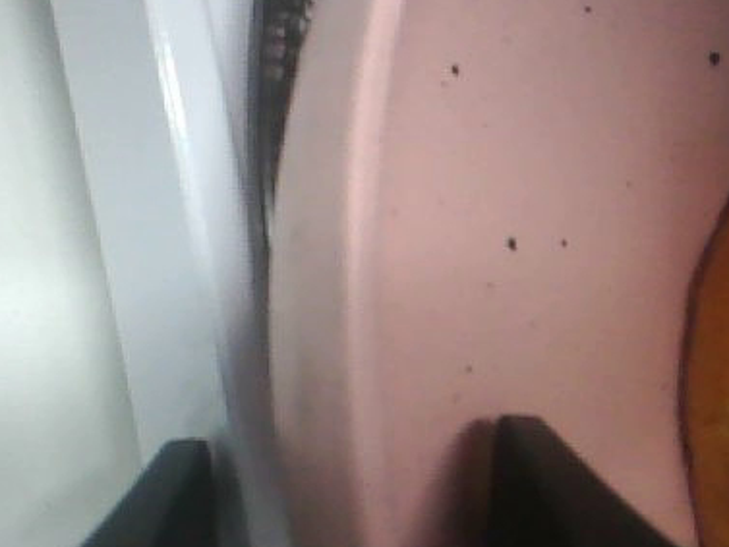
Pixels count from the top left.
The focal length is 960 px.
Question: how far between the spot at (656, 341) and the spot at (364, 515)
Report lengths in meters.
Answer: roughly 0.081 meters

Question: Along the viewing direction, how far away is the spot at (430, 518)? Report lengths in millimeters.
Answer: It's roughly 117 millimeters from the lens.

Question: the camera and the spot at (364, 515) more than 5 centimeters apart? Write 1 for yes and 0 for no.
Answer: 1

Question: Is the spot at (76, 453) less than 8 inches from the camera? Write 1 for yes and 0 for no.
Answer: 1

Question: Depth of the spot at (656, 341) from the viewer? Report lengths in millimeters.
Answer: It's roughly 153 millimeters from the lens.

